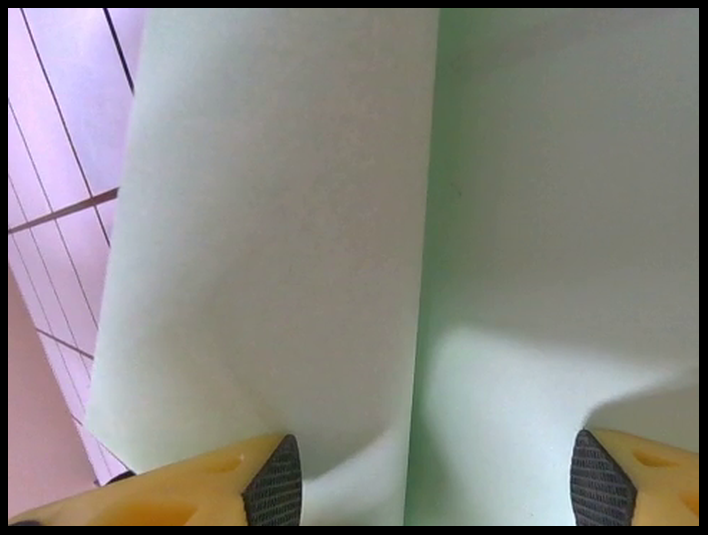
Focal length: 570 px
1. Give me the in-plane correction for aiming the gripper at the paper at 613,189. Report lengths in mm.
right by 23 millimetres / up by 46 millimetres
